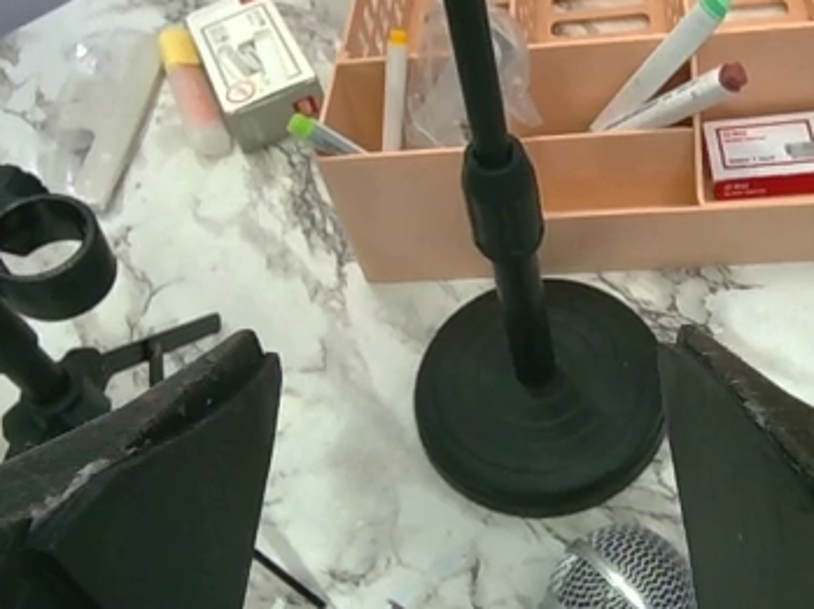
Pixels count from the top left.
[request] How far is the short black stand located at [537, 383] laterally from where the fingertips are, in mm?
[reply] The side-to-side move that centers the gripper on the short black stand located at [537, 383] is 21 millimetres right.
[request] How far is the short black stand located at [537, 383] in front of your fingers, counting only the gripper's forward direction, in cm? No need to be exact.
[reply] The approach-axis offset between the TCP and the short black stand located at [537, 383] is 11 centimetres.
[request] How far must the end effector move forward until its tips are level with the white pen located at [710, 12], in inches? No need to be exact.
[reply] In the gripper's forward direction, the gap from the tips to the white pen located at [710, 12] measures 9 inches.
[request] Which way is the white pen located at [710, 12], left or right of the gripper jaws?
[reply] With the gripper as reference, the white pen located at [710, 12] sits to the right.
